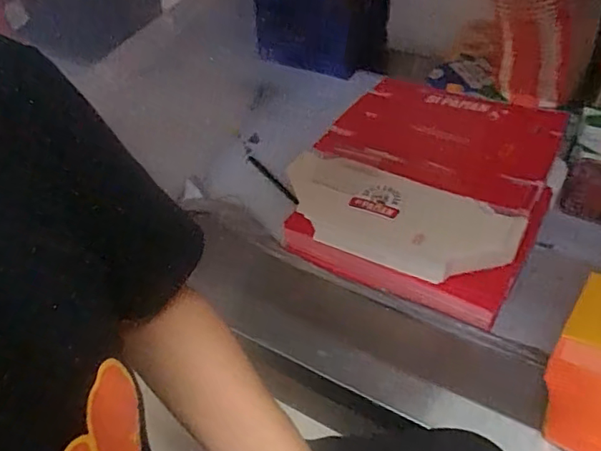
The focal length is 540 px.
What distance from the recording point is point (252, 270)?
2.327 ft

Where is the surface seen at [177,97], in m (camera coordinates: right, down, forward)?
(-0.213, -0.222, 0.939)

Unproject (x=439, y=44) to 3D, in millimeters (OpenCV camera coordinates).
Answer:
(271, -352, 1050)

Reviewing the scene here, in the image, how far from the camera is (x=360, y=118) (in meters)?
0.800

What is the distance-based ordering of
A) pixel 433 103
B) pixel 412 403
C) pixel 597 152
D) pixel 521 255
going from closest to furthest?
pixel 412 403, pixel 521 255, pixel 597 152, pixel 433 103

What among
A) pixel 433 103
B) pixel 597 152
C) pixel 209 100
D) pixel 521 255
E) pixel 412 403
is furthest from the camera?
pixel 209 100

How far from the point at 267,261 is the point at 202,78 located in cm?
40.7

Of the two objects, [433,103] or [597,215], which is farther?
[433,103]

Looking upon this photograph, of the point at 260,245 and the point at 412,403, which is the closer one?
the point at 412,403

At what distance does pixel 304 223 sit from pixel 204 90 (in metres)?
0.388

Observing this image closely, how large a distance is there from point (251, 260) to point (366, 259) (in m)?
0.157

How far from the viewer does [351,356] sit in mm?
612

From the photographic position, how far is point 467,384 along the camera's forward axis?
57.9 cm

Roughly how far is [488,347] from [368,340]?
0.436 ft

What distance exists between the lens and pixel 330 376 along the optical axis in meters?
0.592

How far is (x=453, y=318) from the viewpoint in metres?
0.619

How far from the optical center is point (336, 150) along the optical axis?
766 mm

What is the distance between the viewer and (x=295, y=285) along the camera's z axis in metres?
0.692

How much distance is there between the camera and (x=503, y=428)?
532 millimetres

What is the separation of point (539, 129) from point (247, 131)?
454 millimetres

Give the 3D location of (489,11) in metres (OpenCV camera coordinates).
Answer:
(0.319, -0.363, 0.913)

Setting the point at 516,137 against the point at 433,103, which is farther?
the point at 433,103

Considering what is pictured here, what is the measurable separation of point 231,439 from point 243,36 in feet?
2.386
